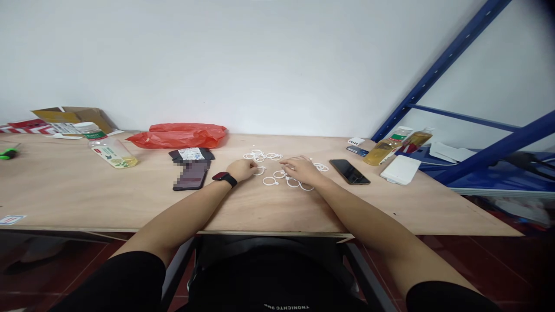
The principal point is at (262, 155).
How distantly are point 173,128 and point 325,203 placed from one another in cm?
77.4

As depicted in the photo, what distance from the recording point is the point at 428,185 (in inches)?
18.31

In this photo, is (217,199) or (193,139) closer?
(217,199)

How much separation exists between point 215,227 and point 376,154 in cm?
65.1

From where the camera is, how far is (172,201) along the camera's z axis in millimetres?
386

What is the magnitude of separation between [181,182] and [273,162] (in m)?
0.327

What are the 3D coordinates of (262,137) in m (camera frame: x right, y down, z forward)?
(0.002, -0.130, 0.739)

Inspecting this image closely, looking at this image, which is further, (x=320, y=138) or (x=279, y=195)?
(x=320, y=138)

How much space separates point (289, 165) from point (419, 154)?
2.899 feet

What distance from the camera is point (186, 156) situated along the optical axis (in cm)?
52.6

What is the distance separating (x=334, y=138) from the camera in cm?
73.9

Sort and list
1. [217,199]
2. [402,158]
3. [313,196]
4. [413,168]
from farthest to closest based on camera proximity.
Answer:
[402,158]
[413,168]
[313,196]
[217,199]

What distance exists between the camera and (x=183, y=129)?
679 millimetres

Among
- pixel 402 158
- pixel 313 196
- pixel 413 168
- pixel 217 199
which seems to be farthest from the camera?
pixel 402 158

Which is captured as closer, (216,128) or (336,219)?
(336,219)

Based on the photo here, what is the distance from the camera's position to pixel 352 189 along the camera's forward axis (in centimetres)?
42.4

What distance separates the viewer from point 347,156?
0.597 metres

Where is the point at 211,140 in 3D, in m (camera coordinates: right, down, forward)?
(-0.233, -0.086, 0.613)

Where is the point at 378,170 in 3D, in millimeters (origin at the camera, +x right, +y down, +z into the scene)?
(442, 81, 510)

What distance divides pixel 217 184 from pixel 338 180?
39.5cm

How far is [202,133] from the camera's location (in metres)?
0.590

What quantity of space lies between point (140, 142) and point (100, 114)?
0.365 meters

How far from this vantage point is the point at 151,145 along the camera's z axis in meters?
0.587
